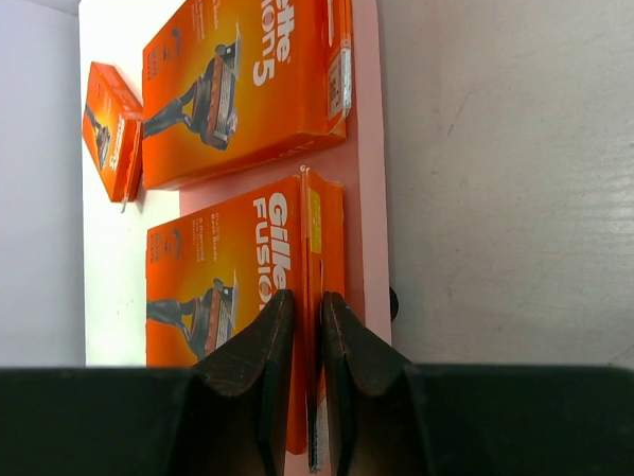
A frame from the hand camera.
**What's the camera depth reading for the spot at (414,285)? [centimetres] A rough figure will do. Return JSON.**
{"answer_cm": 18}

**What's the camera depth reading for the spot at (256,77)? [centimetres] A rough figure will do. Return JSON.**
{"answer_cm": 18}

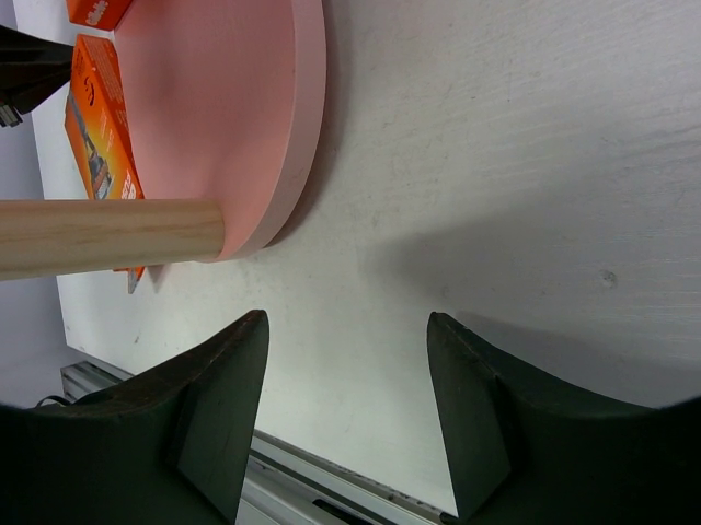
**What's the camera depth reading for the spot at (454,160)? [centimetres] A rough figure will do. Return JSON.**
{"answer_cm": 14}

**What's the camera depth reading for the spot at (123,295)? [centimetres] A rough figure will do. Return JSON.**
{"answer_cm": 42}

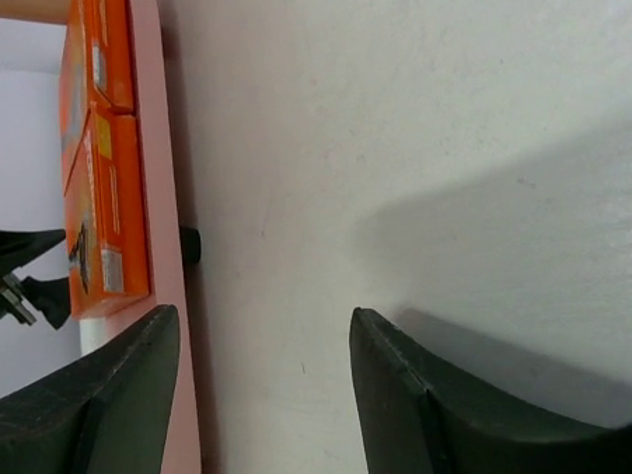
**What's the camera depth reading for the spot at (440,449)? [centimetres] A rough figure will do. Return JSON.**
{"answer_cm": 7}

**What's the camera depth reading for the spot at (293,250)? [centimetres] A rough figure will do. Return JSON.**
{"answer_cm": 20}

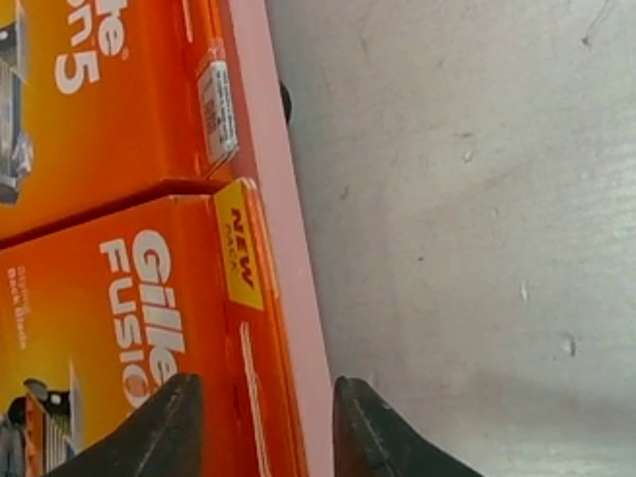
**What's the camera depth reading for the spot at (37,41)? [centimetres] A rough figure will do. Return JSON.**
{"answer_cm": 20}

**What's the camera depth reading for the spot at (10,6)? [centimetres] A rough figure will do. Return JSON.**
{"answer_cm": 21}

